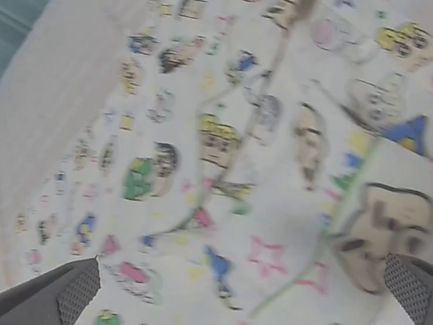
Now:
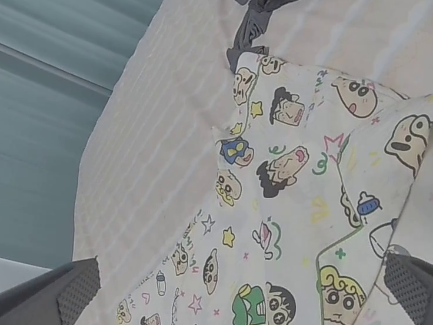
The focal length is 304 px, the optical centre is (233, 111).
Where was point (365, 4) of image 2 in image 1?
out of view
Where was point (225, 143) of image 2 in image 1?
[134, 39]
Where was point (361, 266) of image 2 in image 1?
[237, 114]
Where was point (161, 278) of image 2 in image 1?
[61, 177]
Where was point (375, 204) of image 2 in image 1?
[252, 60]
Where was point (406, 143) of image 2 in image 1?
[280, 8]
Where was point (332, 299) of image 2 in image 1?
[210, 143]
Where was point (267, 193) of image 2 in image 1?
[165, 70]
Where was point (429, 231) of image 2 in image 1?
[297, 80]
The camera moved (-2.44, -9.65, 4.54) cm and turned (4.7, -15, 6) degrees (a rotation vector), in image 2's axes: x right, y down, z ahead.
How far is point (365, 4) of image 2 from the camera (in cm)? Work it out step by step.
In image 1: out of view, so can't triangulate
Depth ≈ 30.6 cm
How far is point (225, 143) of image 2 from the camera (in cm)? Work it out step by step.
In image 1: (134, 39)
Lens distortion: too large to triangulate
Depth ≈ 38.1 cm
